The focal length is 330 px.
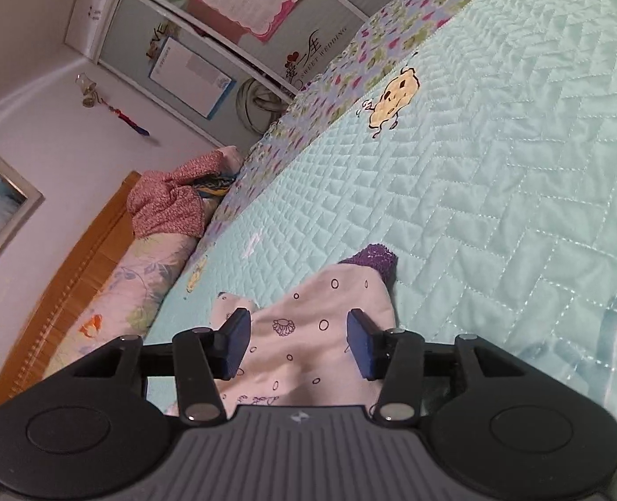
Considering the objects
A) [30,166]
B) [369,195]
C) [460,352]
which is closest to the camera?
[460,352]

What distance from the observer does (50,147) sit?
1519 millimetres

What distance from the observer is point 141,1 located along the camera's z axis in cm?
153.2

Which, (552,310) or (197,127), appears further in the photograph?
(197,127)

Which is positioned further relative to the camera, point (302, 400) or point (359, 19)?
point (359, 19)

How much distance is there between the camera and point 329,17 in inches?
60.56

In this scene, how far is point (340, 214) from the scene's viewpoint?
254 millimetres

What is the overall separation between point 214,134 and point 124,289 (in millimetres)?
1705

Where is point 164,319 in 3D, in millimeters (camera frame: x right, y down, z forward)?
(-358, 175, 759)

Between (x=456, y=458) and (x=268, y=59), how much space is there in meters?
2.162

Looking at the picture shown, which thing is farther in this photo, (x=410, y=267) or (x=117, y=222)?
(x=117, y=222)

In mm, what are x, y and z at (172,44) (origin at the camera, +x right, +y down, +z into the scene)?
(-926, -1394, 1788)

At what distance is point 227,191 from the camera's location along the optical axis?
129.2cm

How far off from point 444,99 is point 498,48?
0.060m

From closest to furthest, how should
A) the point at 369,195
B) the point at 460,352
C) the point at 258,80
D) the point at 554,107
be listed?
the point at 460,352 → the point at 554,107 → the point at 369,195 → the point at 258,80

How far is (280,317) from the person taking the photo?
0.529 feet

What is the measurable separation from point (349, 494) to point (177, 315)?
0.659m

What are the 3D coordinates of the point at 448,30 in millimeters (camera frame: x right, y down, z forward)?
(152, -233, 272)

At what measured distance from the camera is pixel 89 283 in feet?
4.343

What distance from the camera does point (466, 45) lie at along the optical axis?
221 millimetres

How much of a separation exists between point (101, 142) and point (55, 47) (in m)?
1.185

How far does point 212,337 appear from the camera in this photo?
98mm

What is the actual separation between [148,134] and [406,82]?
213.5cm
